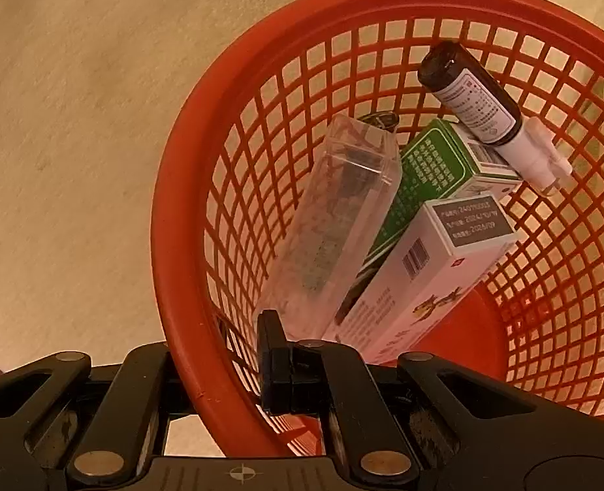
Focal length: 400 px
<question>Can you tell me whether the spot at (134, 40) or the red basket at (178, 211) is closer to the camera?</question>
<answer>the red basket at (178, 211)</answer>
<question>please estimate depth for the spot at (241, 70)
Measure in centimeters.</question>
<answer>roughly 11.8 cm</answer>
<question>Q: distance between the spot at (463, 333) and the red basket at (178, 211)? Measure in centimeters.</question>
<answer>roughly 20.6 cm</answer>
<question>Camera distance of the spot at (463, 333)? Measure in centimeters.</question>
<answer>roughly 24.4 cm</answer>
